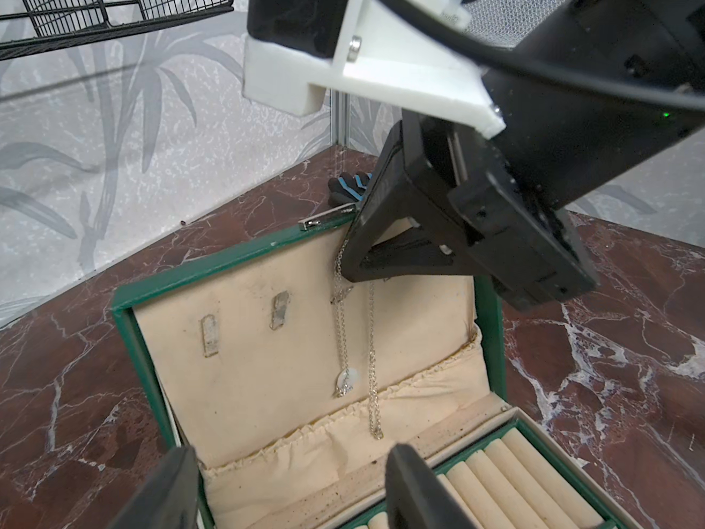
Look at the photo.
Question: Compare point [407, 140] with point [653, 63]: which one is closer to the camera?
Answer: point [653, 63]

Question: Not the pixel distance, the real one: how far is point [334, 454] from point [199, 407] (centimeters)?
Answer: 10

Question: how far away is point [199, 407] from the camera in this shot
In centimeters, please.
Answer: 19

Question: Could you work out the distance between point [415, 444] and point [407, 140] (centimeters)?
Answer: 21

